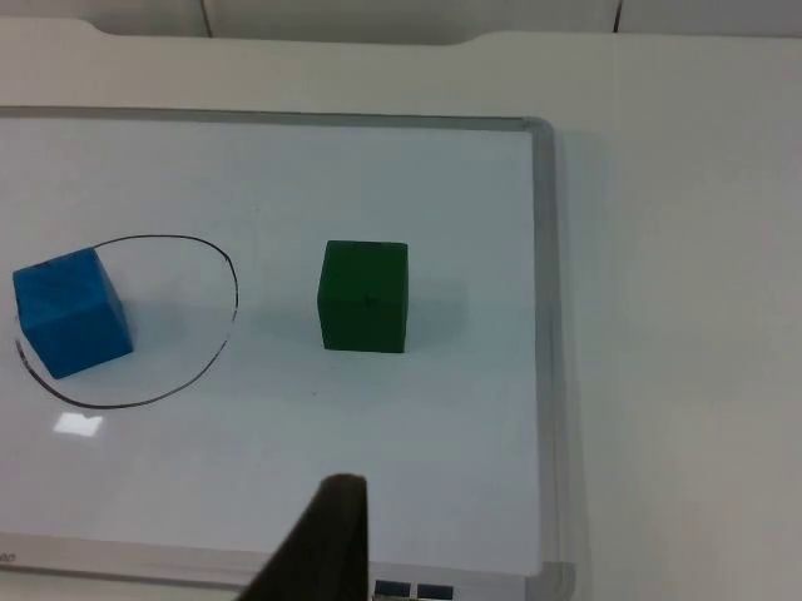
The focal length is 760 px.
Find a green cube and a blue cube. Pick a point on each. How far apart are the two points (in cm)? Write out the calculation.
Green cube: at (365, 297), depth: about 42.5 cm
Blue cube: at (70, 312), depth: about 42.8 cm
Gap across the image: about 16.4 cm
Depth gap = 42.8 - 42.5 = 0.3 cm
Distance = sqrt(gap across the image^2 + depth gap^2) = sqrt(16.4^2 + 0.3^2) = 16.4 cm
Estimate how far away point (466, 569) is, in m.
0.377
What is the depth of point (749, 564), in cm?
37.6
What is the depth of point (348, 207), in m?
0.550
